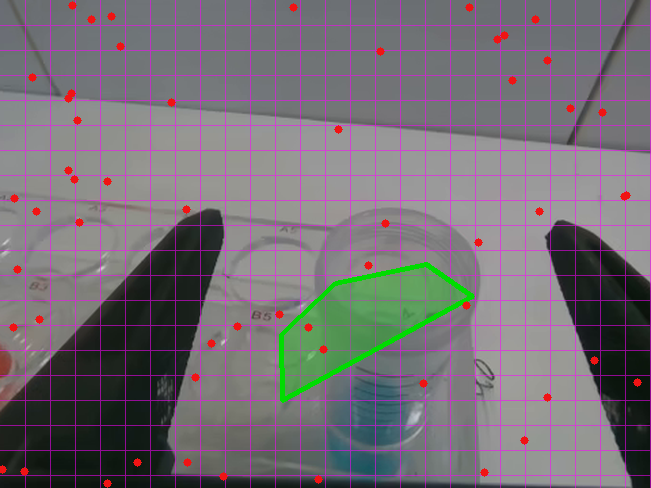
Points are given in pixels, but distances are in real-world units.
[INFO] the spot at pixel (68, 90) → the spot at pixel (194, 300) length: 33 cm
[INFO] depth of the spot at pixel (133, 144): 32 cm
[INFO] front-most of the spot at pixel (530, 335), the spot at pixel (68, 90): the spot at pixel (530, 335)
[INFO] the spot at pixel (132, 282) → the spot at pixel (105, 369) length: 2 cm
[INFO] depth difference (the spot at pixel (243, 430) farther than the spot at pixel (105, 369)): 10 cm
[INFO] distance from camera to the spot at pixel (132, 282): 9 cm
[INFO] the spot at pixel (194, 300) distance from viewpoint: 10 cm
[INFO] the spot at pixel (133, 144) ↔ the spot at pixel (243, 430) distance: 23 cm
